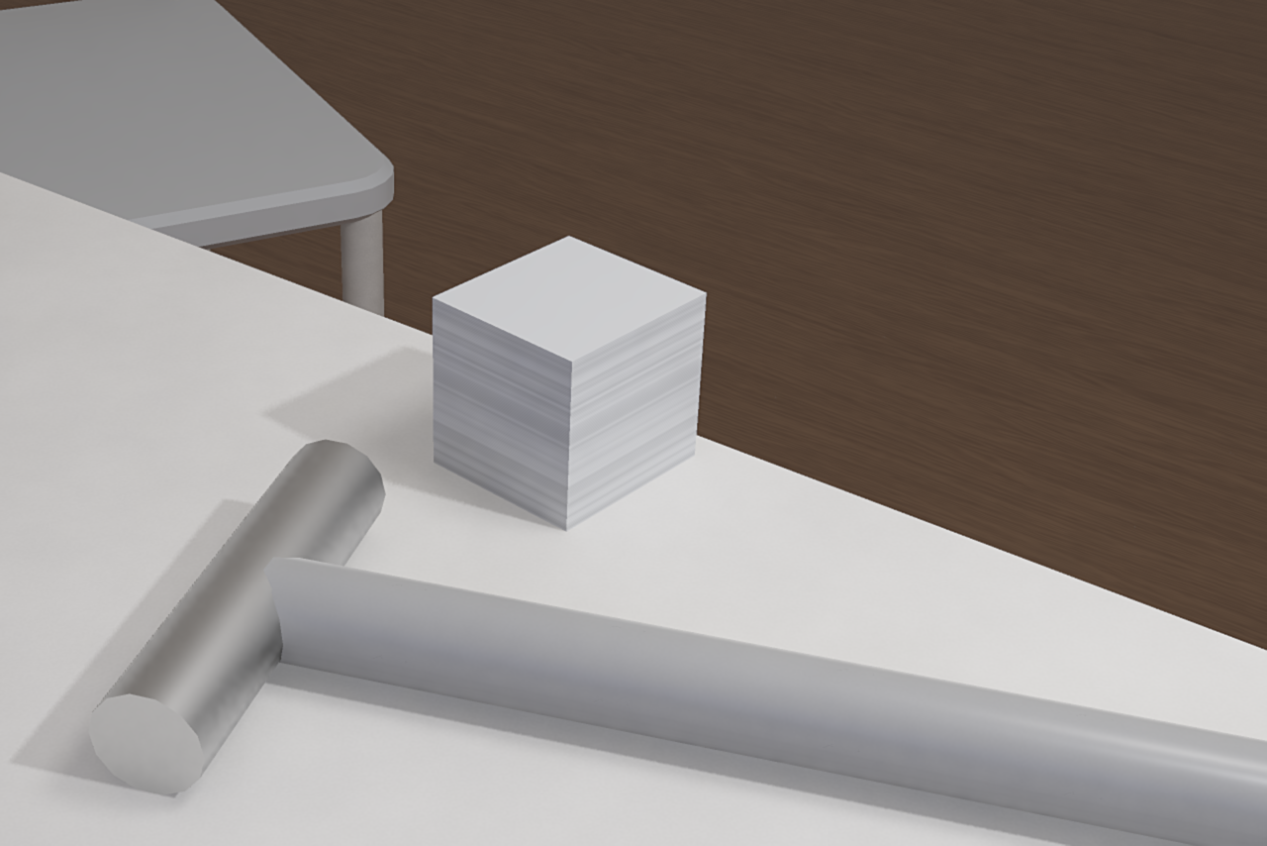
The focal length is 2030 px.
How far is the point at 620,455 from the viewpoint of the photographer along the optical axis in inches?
21.41

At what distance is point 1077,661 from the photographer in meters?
0.498

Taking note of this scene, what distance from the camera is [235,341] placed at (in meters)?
0.619

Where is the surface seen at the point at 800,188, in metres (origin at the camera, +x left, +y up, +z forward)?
(-0.205, 0.287, 2.489)

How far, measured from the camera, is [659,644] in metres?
0.454

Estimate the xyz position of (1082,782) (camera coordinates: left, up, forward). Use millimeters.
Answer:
(-96, -76, 432)

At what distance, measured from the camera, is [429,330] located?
2130 millimetres

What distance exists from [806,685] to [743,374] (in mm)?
1637

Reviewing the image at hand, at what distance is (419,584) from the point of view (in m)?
0.470

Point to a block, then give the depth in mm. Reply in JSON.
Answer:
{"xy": [566, 379], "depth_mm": 515}

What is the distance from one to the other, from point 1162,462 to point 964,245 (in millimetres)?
490

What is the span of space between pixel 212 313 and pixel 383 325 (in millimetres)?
54

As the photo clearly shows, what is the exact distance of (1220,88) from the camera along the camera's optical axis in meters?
2.854

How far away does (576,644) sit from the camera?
45.5 centimetres

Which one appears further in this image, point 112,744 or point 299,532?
point 299,532

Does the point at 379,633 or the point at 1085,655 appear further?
the point at 1085,655

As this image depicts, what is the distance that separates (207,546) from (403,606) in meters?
0.084

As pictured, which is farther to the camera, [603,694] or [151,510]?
[151,510]
